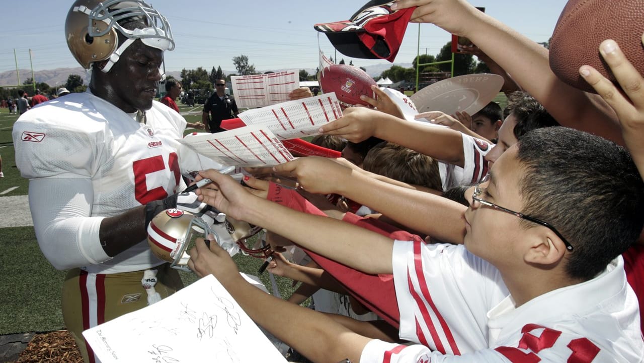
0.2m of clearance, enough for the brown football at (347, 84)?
yes
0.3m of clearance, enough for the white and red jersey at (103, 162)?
no
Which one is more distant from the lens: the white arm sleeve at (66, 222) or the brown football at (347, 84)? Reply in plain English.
I'd go with the brown football.
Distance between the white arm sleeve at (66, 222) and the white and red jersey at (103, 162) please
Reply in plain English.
I'd say 0.24m.
